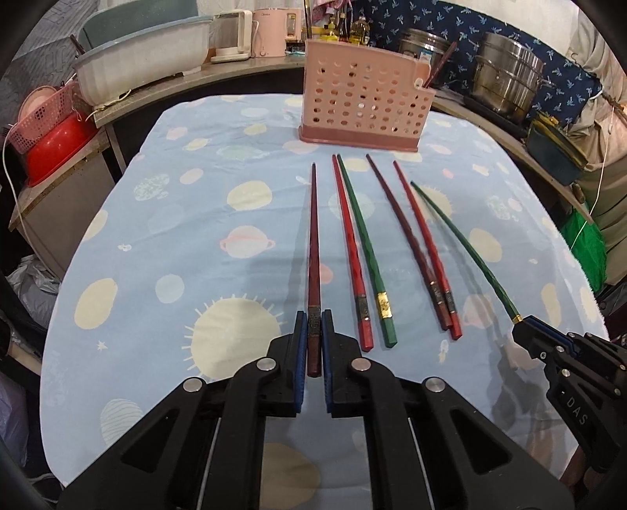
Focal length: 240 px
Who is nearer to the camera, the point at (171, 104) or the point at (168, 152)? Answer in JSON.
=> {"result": "point at (168, 152)"}
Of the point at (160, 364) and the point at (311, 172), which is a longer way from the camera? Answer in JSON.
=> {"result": "point at (311, 172)"}
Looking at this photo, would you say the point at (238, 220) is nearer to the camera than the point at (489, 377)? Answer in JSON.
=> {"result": false}
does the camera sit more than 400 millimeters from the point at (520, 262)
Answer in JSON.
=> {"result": false}
